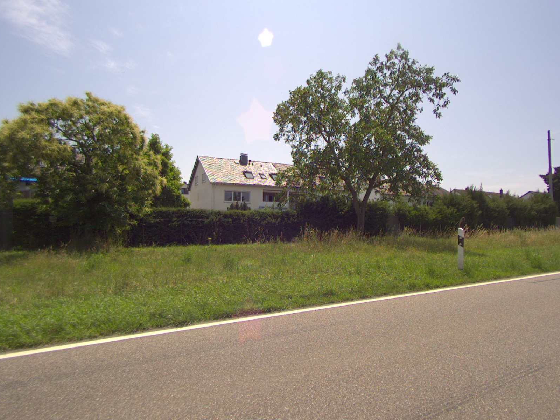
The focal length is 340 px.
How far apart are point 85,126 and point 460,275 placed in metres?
12.3

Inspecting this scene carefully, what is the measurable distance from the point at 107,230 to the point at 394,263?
10632 mm

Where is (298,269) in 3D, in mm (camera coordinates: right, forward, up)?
(434, 8225, -1358)

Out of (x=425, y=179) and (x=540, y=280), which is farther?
(x=425, y=179)

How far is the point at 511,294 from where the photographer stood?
6974 millimetres

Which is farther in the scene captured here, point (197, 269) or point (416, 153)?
point (416, 153)

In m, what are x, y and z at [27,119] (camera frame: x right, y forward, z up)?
(-7.67, 10.16, 2.62)

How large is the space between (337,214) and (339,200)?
0.93 metres

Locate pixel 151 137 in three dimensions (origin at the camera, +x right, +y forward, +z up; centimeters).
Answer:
(-843, 2222, 459)

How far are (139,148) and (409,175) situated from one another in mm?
13082

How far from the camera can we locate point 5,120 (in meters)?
11.5

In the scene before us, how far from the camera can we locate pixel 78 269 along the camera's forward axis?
7.47m

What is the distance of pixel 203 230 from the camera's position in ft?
57.6

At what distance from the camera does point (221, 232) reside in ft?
59.3

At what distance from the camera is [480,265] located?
32.9 feet

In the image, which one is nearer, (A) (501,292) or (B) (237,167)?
(A) (501,292)

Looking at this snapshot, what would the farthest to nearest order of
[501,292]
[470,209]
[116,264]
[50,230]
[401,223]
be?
[470,209] → [401,223] → [50,230] → [116,264] → [501,292]

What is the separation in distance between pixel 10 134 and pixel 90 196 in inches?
135

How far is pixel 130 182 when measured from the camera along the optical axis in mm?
12468

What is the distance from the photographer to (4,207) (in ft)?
43.1

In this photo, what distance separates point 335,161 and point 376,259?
10918mm

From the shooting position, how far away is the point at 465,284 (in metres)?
7.86

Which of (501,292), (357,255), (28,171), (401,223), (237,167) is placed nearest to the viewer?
(501,292)
